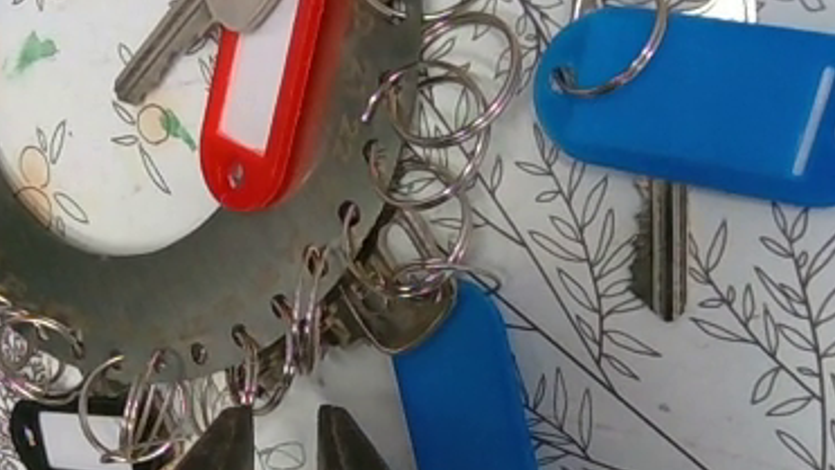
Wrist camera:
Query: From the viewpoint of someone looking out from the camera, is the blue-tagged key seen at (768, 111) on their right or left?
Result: right
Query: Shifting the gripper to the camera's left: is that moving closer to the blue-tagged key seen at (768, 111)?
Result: no
